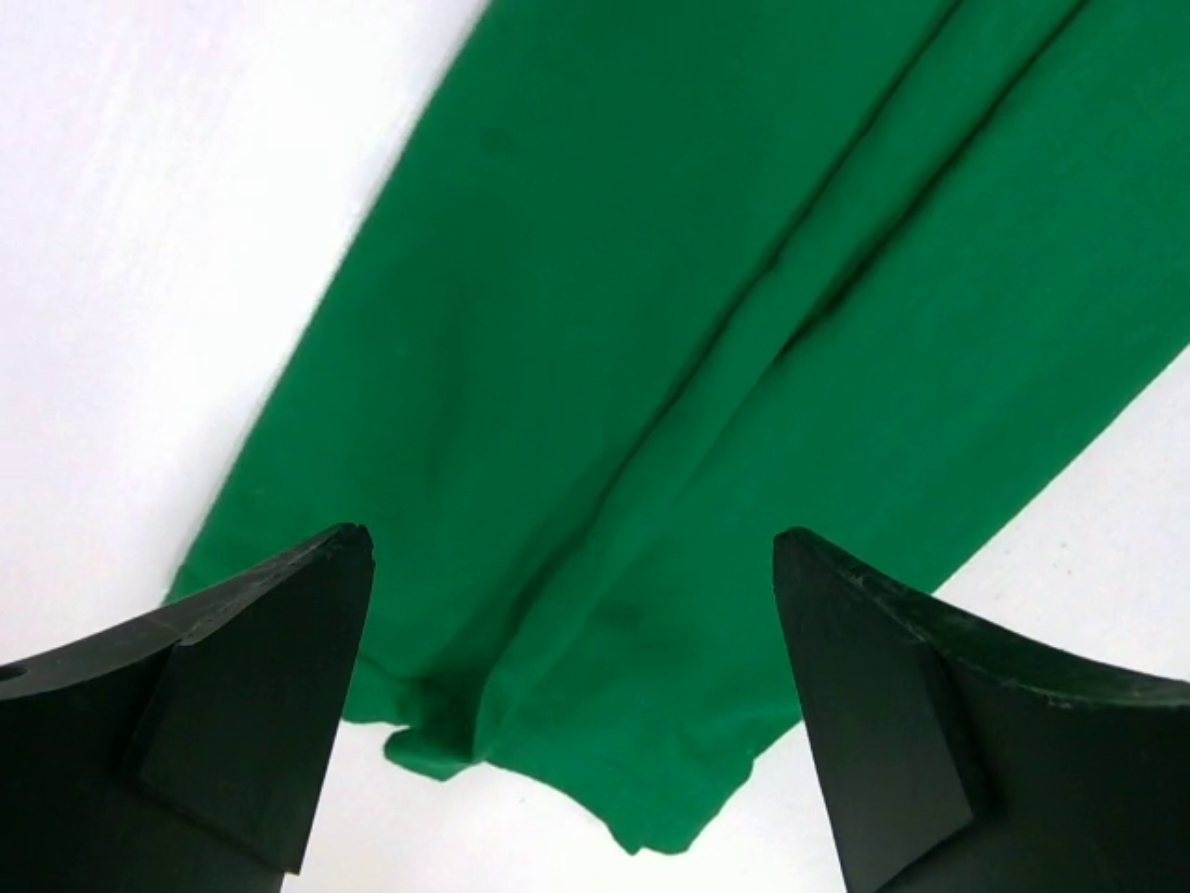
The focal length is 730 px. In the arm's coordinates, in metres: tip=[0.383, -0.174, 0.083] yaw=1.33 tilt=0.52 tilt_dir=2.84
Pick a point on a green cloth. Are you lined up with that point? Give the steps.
Green cloth: pixel (709, 278)
Where the gripper would land: (571, 432)
Error right in the image ≈ 0.038 m
Error up in the image ≈ 0.043 m
Image right, in the arm's axes = (cos(yaw), sin(yaw)) = (cos(1.33), sin(1.33)) = (0.238, 0.971)
Image up, in the arm's axes = (-sin(yaw), cos(yaw)) = (-0.971, 0.238)
Move = error right · image right + error up · image up = 0.038 · (0.238, 0.971) + 0.043 · (-0.971, 0.238) = (-0.033, 0.047) m
New position = tip + move = (0.383, -0.174) + (-0.033, 0.047) = (0.350, -0.127) m
Length of the move = √((-0.033)² + 0.047²) = 0.057 m
Lined up (within 0.02 m)? 0.057 ≥ 0.02, so no
